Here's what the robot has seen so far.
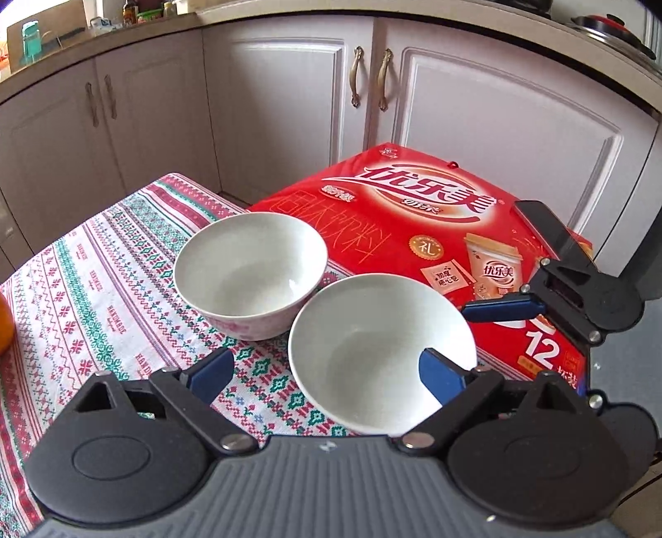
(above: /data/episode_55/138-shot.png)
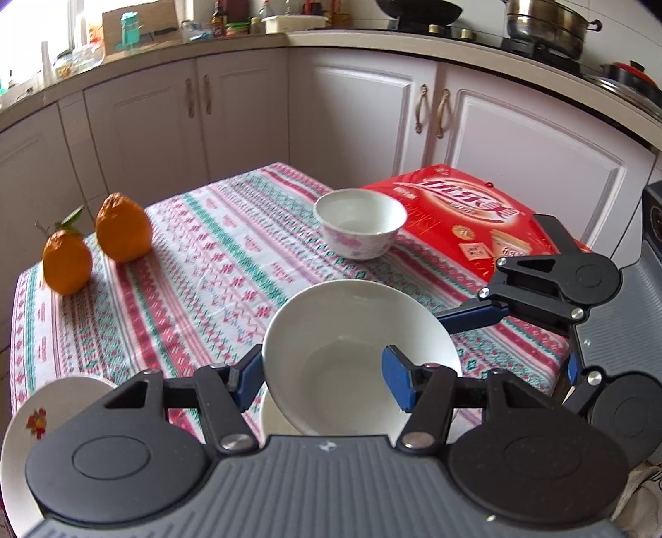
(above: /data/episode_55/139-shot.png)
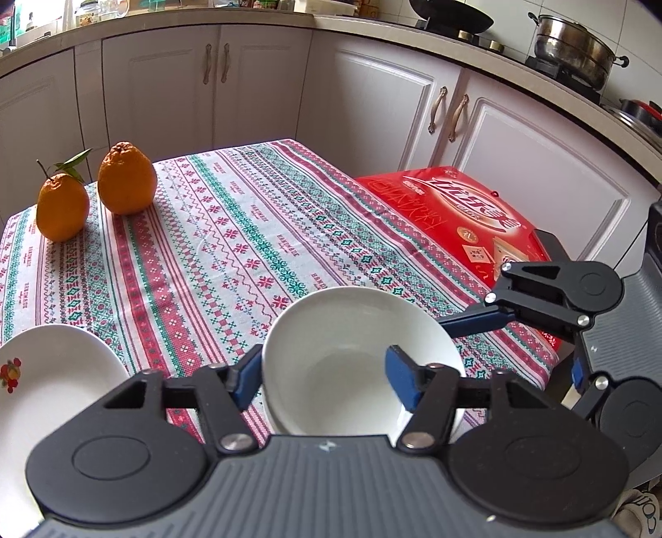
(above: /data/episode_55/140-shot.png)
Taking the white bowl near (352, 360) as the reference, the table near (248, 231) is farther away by 167 millimeters.
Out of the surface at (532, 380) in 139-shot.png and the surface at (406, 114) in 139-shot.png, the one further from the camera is the surface at (406, 114) in 139-shot.png.
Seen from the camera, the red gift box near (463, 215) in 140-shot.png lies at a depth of 497 millimeters.
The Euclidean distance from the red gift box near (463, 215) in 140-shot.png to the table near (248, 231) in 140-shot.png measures 367 millimeters.
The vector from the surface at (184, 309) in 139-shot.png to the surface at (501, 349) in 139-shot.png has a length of 339 millimeters.
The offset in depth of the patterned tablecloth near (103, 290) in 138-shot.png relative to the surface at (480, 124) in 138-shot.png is -236 millimeters.
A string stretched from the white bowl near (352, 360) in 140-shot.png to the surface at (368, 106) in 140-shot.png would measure 933 millimeters.
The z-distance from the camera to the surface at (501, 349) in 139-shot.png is 280 millimeters.
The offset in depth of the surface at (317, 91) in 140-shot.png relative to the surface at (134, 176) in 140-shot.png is 724 millimeters.
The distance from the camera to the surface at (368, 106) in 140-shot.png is 882 millimeters.
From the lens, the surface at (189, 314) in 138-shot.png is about 239 millimeters away.
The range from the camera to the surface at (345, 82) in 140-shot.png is 902 millimeters.
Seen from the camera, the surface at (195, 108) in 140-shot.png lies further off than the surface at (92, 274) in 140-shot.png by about 598 millimeters.
